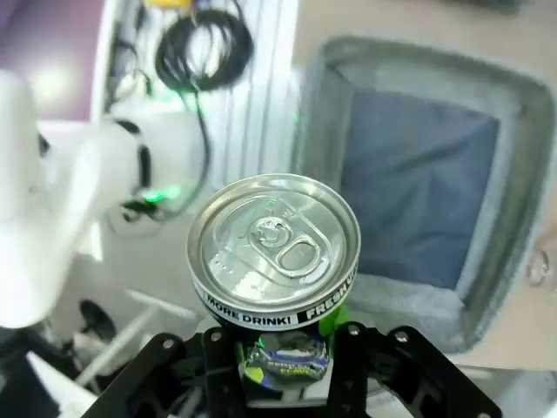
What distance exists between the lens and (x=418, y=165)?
299mm

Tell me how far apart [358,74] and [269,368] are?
0.27m

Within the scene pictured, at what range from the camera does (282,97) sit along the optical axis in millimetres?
457

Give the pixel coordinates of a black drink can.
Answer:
[274,248]

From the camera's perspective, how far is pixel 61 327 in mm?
1928

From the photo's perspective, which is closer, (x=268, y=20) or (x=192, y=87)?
(x=268, y=20)

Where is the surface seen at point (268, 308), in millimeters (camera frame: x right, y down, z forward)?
(-3, 29, 96)

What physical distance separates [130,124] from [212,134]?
0.16 metres

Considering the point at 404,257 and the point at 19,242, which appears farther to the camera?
the point at 404,257

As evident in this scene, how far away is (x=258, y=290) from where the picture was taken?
10.0 centimetres

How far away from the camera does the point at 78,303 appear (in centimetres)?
178.0

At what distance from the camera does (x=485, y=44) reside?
0.24m

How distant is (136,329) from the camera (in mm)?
1720

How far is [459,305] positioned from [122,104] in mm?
615

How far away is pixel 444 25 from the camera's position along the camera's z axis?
248mm

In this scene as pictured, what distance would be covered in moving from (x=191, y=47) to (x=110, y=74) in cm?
18.3

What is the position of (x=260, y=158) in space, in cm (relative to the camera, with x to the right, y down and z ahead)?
(-2.9, -9.3, 50.0)

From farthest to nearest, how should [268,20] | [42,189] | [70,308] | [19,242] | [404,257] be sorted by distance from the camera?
[70,308]
[268,20]
[404,257]
[42,189]
[19,242]
